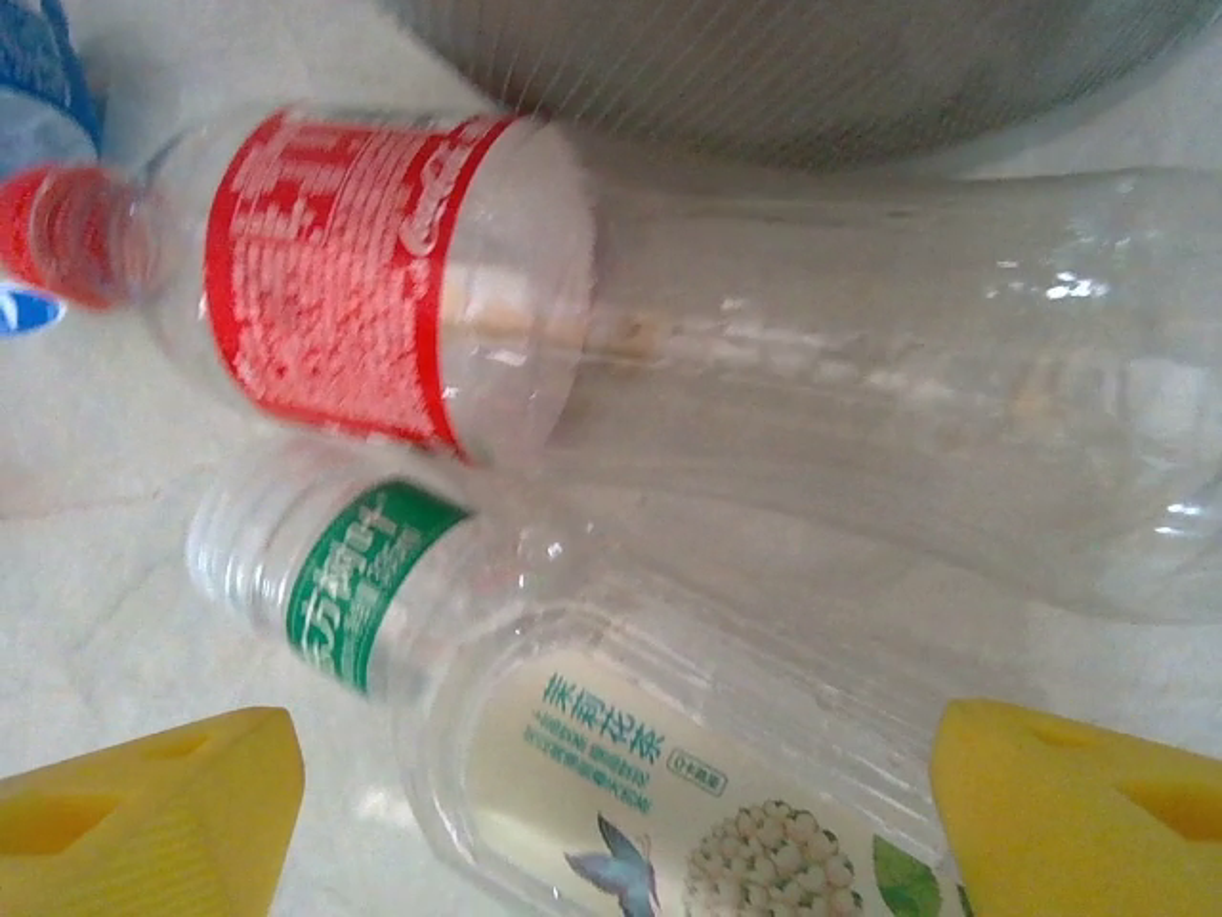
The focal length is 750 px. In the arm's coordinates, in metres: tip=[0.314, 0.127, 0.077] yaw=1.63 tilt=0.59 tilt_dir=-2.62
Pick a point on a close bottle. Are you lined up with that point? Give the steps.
Close bottle: pixel (613, 746)
Going straight down, the gripper lands at: (617, 740)
Offset right in the picture ≈ 0.000 m
Offset up in the picture ≈ 0.000 m
Picture right, in the arm's axes = (cos(yaw), sin(yaw)) = (cos(1.63), sin(1.63)) = (-0.059, 0.998)
Picture up, in the arm's axes = (-sin(yaw), cos(yaw)) = (-0.998, -0.059)
Move = offset right × picture right + offset up × picture up = 0.000 × (-0.059, 0.998) + 0.000 × (-0.998, -0.059) = (0.000, 0.000) m
Target = tip + move = (0.314, 0.127) + (0.000, 0.000) = (0.314, 0.127) m
Length of the move = √(0.000² + 0.000²) = 0.000 m
Lined up (within 0.02 m)? 0.000 < 0.02, so yes
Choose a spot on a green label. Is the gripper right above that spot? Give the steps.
Green label: pixel (371, 545)
Going straight down, the gripper lands at: (617, 740)
Offset right in the picture ≈ -0.049 m
Offset up in the picture ≈ 0.024 m
Picture right, in the arm's axes = (cos(yaw), sin(yaw)) = (cos(1.63), sin(1.63)) = (-0.059, 0.998)
Picture up, in the arm's axes = (-sin(yaw), cos(yaw)) = (-0.998, -0.059)
Move = offset right × picture right + offset up × picture up = -0.049 × (-0.059, 0.998) + 0.024 × (-0.998, -0.059) = (-0.021, -0.050) m
Target = tip + move = (0.314, 0.127) + (-0.021, -0.050) = (0.293, 0.077) m
Length of the move = √((-0.021)² + (-0.050)²) = 0.054 m
Lined up (within 0.02 m)? 0.054 ≥ 0.02, so no
